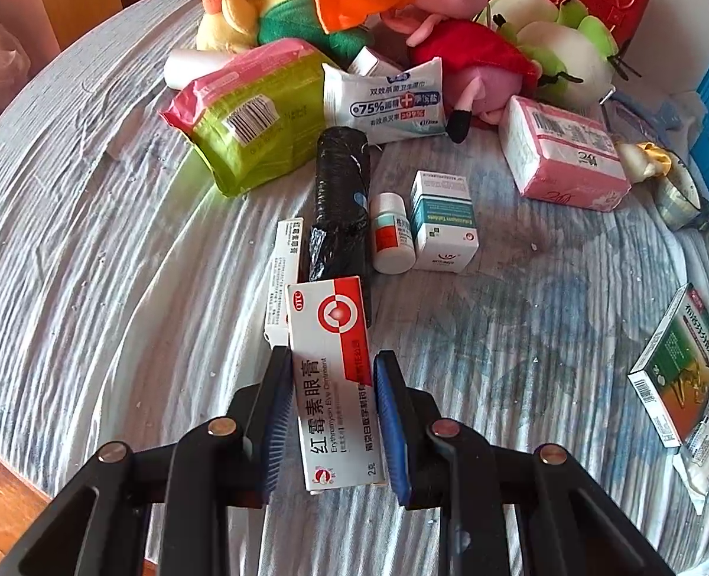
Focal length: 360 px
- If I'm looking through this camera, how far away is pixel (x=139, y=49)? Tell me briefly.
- That's 31.7 cm.
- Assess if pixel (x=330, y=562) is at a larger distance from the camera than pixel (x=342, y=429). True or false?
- True.
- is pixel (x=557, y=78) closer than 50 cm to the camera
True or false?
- True.
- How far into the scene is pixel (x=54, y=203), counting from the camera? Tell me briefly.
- 21.8 cm.
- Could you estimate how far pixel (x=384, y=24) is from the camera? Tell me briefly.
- Close to 24.7 cm.
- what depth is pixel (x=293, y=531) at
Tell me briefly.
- Pixel (x=293, y=531) sits about 15.4 cm away.
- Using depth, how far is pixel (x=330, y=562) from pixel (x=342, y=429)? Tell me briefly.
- Estimated: 10.8 cm.
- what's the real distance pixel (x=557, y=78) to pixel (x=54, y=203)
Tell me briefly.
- Around 45.6 cm, point to point.
